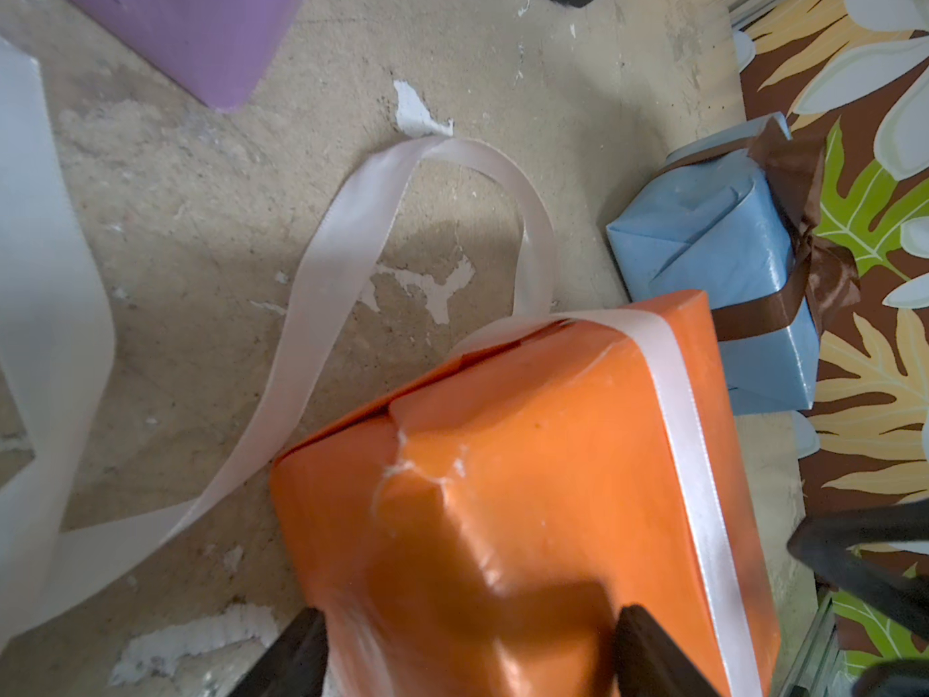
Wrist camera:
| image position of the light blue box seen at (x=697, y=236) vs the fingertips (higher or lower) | higher |
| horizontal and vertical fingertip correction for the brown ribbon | right 152 millimetres and up 78 millimetres |
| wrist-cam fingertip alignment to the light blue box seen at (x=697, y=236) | right 115 millimetres and up 44 millimetres |
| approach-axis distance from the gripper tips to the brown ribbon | 177 millimetres |
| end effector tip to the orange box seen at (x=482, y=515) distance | 37 millimetres |
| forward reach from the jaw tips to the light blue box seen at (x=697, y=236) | 180 millimetres |
